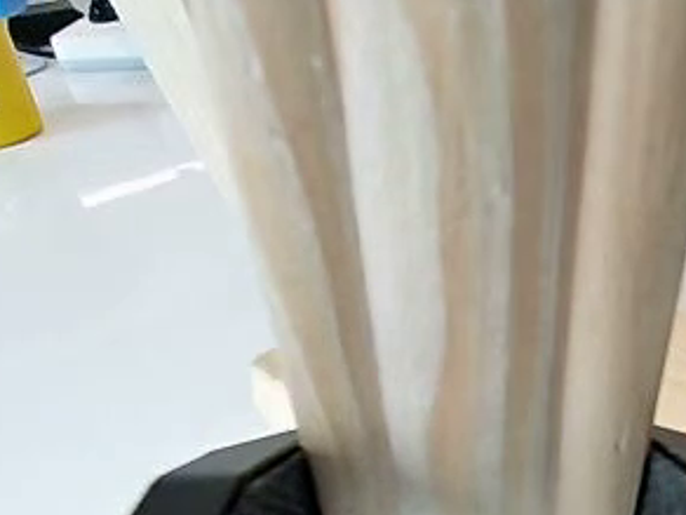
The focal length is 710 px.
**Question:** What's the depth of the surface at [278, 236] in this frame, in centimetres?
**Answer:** 7.5cm

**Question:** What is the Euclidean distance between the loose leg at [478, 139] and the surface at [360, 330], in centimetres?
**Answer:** 2.4cm

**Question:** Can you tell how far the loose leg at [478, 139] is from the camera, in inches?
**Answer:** 2.6in

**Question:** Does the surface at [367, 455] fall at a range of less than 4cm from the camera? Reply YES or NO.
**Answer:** NO

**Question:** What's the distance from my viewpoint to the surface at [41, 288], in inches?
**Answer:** 16.3in

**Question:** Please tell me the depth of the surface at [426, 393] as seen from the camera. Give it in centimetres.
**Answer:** 7.8cm

